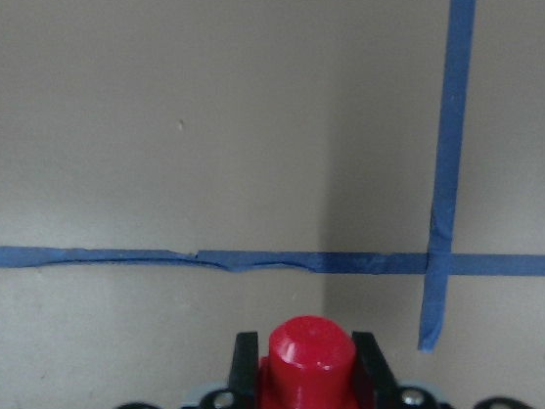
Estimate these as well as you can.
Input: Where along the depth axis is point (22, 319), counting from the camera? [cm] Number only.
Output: 21
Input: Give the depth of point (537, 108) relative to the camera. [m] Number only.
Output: 0.19
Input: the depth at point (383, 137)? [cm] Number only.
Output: 19
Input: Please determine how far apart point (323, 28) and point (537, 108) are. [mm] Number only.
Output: 95
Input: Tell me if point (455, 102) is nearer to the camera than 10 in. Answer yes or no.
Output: Yes
